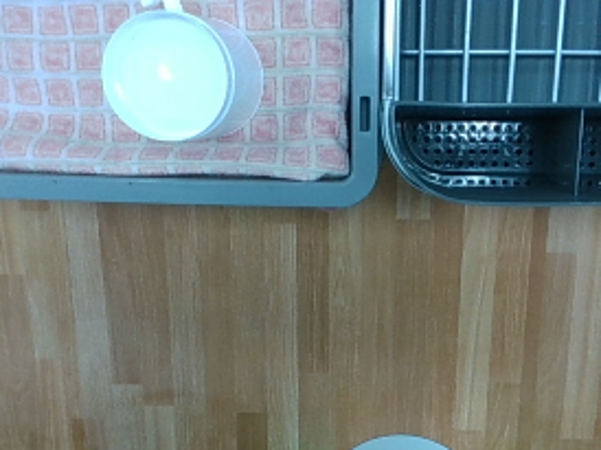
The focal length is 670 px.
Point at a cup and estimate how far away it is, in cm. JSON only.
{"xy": [180, 73], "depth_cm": 34.9}
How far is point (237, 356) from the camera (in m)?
0.573
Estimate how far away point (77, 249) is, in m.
0.555
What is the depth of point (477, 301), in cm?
54.8
